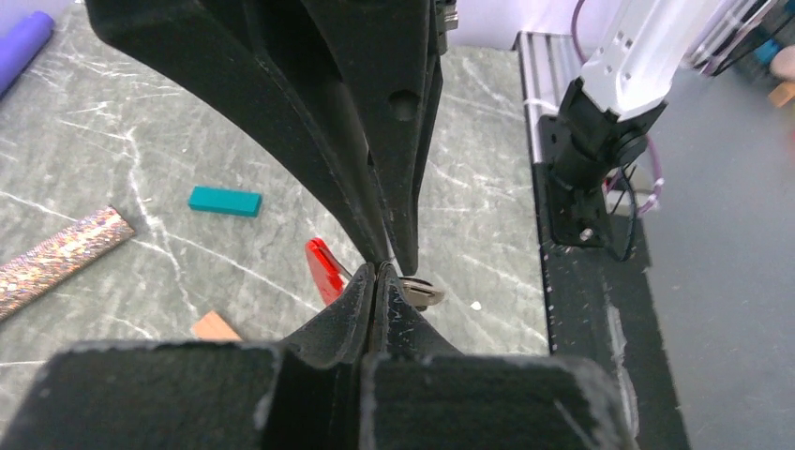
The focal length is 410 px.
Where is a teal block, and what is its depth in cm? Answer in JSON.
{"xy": [214, 201], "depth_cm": 44.9}
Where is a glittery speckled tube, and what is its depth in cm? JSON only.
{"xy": [70, 250], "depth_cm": 38.8}
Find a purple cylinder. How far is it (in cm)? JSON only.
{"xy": [28, 35], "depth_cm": 54.8}
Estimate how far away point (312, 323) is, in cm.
9.1
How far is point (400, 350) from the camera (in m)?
0.077
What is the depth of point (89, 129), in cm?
50.2
